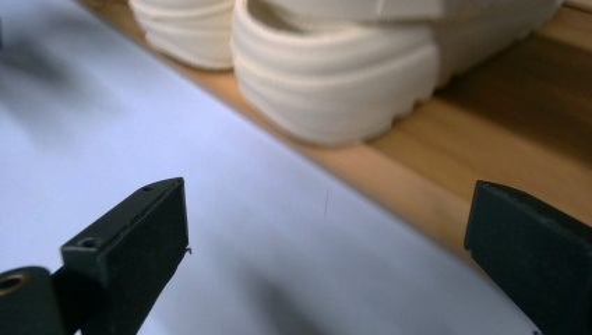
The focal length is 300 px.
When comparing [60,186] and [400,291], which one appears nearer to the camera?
[400,291]

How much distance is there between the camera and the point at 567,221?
6.6 centimetres

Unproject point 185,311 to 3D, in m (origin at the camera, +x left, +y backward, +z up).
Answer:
(0.044, -0.120, -0.057)

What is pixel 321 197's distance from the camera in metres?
0.145

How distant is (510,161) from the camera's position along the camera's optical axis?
5.68 inches

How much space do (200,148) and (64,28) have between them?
18.9 centimetres

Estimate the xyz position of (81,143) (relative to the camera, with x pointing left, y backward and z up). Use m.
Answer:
(0.126, -0.177, 0.014)

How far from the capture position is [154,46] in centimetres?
21.3

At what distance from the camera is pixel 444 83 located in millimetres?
171

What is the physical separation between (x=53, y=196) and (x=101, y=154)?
31 mm

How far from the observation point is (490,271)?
81 millimetres

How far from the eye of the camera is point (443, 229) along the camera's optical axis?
0.407ft

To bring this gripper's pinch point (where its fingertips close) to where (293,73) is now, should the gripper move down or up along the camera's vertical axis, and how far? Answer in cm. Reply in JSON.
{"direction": "up", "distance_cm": 4.7}

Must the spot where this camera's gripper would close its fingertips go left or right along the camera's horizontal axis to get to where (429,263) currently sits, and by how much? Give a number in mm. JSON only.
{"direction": "right", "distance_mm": 46}

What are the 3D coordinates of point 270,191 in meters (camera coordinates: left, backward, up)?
(0.012, -0.148, -0.012)

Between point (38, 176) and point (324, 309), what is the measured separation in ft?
0.550

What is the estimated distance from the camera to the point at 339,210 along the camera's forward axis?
5.51 inches

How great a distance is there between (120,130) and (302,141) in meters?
0.110

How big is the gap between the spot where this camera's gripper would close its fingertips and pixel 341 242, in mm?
34

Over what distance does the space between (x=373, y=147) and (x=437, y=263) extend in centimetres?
6.1

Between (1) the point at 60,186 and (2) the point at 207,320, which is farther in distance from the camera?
(1) the point at 60,186

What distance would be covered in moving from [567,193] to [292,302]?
0.423ft

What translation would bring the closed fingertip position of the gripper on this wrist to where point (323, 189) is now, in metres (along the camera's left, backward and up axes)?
(-0.005, -0.035, -0.004)

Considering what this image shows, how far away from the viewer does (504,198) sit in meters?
0.077
